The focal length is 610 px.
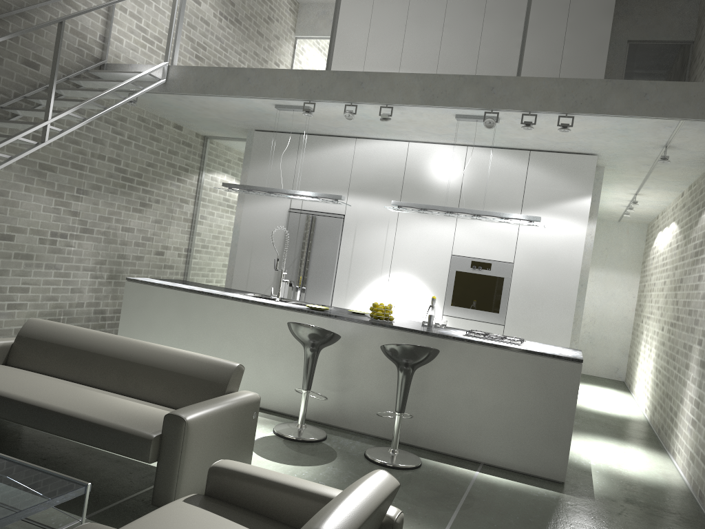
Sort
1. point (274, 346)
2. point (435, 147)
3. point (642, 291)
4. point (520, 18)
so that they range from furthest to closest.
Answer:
point (642, 291) → point (520, 18) → point (435, 147) → point (274, 346)

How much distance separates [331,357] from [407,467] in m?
1.27

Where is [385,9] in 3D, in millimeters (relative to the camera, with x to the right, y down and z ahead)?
(530, -4039, 9695)

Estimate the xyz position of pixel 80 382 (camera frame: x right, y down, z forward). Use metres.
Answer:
(-1.85, 0.80, 4.15)

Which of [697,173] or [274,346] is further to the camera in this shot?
[697,173]

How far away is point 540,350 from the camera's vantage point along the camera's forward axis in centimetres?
491

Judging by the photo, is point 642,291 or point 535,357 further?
point 642,291

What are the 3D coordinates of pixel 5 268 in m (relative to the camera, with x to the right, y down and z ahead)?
(-3.50, 0.04, 6.16)

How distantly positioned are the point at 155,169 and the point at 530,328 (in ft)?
16.9

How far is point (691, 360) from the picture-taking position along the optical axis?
5846 mm

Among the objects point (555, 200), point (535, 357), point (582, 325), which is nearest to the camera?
point (535, 357)

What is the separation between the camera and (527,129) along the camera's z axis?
5.36m

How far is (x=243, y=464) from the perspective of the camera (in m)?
2.60

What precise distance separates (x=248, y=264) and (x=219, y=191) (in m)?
1.55

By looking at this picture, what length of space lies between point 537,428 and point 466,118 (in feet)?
9.39

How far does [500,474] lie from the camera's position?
4.74m

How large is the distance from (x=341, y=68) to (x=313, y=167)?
2998mm

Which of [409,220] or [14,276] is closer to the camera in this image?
[14,276]

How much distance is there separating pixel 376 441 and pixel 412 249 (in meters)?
2.68

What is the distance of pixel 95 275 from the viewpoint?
7325 mm

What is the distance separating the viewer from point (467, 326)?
6913 mm

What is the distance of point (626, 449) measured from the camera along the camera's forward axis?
6.18 m

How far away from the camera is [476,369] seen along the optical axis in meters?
4.99
